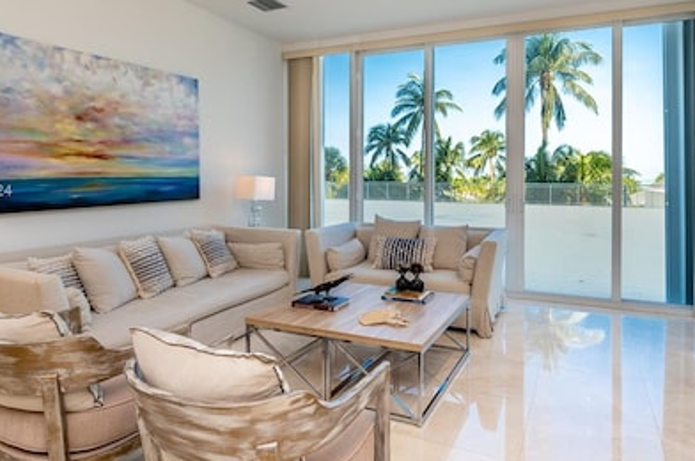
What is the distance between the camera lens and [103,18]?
378cm

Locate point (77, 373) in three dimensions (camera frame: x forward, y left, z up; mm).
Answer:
(1797, 961, -500)

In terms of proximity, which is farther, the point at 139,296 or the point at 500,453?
the point at 139,296

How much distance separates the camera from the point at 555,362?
11.3ft

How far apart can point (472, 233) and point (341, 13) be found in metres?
2.57

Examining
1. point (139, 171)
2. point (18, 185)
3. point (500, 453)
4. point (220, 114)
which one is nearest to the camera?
point (500, 453)

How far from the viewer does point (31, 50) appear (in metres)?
3.28

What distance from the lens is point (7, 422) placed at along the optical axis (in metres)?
1.92

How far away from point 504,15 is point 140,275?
13.7 feet

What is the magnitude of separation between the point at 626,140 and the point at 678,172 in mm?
524

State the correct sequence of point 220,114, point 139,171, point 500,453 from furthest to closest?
1. point 220,114
2. point 139,171
3. point 500,453

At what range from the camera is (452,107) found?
5282 millimetres

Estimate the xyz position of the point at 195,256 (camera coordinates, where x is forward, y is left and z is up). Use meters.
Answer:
(4.10, 1.26, -0.20)

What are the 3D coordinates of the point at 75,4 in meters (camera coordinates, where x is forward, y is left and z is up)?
(3.57, 2.05, 1.71)

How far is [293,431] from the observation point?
1352 mm

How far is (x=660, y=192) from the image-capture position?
4.56 m

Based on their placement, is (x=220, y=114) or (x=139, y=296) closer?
(x=139, y=296)

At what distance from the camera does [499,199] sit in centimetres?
511

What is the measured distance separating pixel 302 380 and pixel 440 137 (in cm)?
324

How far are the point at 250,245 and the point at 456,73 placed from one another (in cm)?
288

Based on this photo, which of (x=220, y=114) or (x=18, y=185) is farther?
(x=220, y=114)

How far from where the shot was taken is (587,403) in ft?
9.38

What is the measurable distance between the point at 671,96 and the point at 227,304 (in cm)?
435
